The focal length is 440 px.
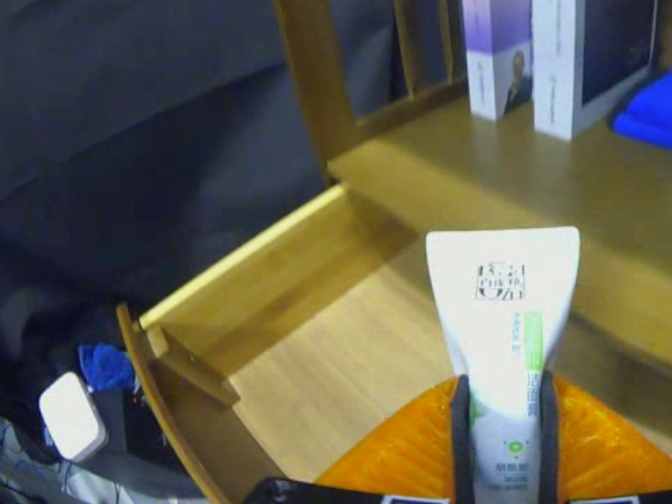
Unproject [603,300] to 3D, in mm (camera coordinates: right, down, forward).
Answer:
(122, 29, 180)

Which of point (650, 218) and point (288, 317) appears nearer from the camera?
point (650, 218)

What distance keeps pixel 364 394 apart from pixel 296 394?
54 millimetres

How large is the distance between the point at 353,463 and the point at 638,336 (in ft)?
0.469

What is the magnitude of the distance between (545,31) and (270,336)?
33.7cm

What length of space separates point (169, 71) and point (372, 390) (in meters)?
0.717

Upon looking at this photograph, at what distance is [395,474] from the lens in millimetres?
90

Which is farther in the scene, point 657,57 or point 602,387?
point 657,57

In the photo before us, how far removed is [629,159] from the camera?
0.812 ft

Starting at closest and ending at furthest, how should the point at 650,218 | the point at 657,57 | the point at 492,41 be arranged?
the point at 650,218 → the point at 492,41 → the point at 657,57

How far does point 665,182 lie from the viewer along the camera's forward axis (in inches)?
8.66

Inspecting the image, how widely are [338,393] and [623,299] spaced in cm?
21.7

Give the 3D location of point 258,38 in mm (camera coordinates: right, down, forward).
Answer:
(-179, -431, 740)

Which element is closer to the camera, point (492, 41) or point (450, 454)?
point (450, 454)

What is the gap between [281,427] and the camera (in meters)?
0.309

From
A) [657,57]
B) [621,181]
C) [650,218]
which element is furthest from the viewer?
[657,57]

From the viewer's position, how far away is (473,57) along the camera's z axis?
0.307m

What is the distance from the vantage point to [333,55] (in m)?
0.297

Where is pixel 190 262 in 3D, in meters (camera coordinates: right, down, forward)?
(-0.332, 0.034, 0.966)

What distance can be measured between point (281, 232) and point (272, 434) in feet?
0.556

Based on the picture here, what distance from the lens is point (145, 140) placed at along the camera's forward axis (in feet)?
2.555

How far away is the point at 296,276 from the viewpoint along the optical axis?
0.354m

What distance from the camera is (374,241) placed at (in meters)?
0.382
